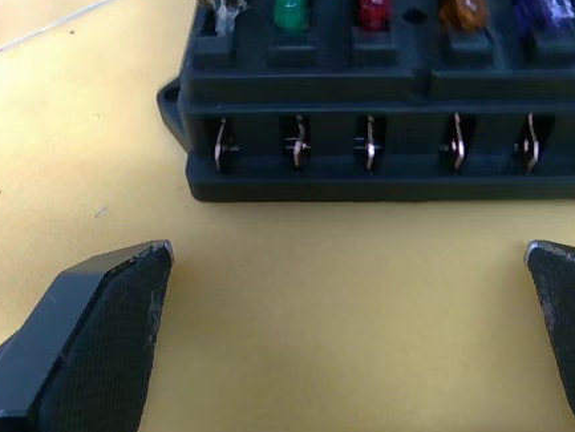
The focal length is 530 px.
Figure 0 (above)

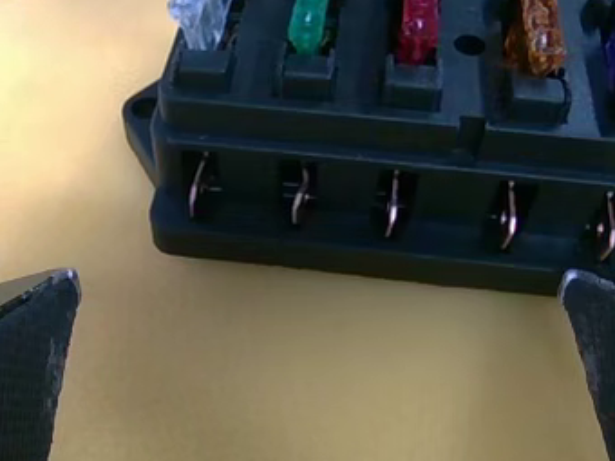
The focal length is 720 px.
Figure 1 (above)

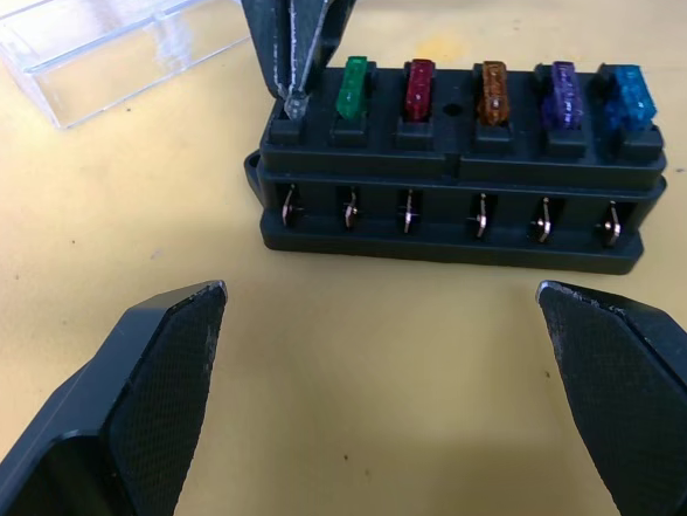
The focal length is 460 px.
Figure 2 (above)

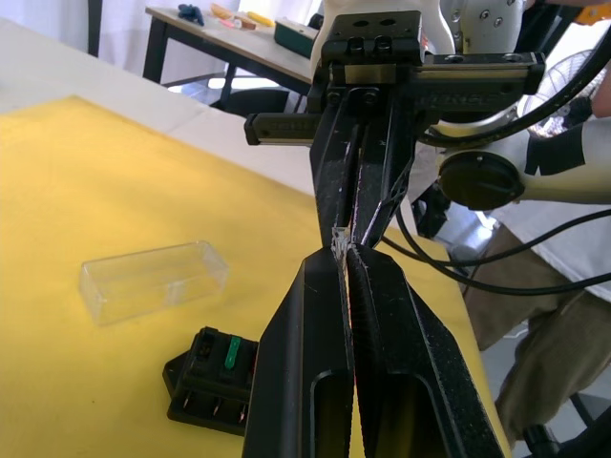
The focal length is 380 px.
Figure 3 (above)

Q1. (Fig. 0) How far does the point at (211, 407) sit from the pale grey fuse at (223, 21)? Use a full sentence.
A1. A string stretched from the pale grey fuse at (223, 21) to the point at (211, 407) would measure 7.0 centimetres.

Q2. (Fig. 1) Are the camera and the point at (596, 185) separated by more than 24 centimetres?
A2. no

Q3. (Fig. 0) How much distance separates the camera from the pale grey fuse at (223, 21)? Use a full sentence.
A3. The distance between the lens and the pale grey fuse at (223, 21) is 9.8 centimetres.

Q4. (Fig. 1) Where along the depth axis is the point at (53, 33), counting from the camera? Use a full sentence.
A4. The camera is separated from the point at (53, 33) by 15.5 centimetres.

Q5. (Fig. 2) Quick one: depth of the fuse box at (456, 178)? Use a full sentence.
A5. Measured from the camera, the fuse box at (456, 178) is 11.0 centimetres away.

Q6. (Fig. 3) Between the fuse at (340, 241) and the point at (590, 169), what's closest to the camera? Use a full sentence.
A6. From the camera's viewpoint, the closer of the fuse at (340, 241) and the point at (590, 169) is the fuse at (340, 241).

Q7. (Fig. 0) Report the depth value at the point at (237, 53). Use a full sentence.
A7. The picture puts the point at (237, 53) at a depth of 10.0 centimetres.

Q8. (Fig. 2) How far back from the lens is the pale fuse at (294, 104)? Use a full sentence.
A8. The camera depth at the pale fuse at (294, 104) is 11.2 centimetres.

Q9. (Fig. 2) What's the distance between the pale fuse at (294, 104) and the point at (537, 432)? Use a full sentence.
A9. A string stretched from the pale fuse at (294, 104) to the point at (537, 432) would measure 9.1 centimetres.

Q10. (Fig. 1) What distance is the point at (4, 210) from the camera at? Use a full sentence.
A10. The point at (4, 210) has a depth from the camera of 12.6 centimetres.

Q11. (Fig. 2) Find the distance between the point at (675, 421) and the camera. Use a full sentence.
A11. Relative to the camera, the point at (675, 421) sits at a depth of 6.2 centimetres.

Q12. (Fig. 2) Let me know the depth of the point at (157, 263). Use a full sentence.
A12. The camera depth at the point at (157, 263) is 12.4 centimetres.

